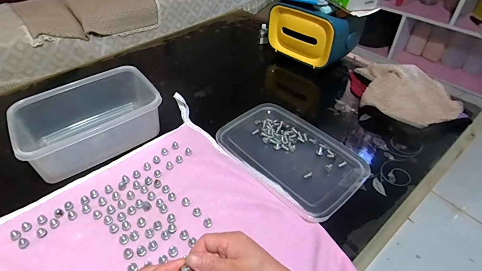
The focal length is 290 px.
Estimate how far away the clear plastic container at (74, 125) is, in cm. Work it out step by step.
Opposite edges: (12, 149), (161, 95)
Physical size ≈ 29.3 cm
Size in the image = √((161 − 12)² + (149 − 95)²) = 158 px
Distance = focal length × physical size / size in the image = 290 × 29.3 / 158 = 53.8 cm
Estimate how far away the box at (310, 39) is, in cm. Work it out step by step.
Opposite edges: (268, 25), (358, 43)
Physical size ≈ 22.1 cm
Size in the image = √((358 − 268)² + (43 − 25)²) = 92 px
Distance = focal length × physical size / size in the image = 290 × 22.1 / 92 = 69.7 cm
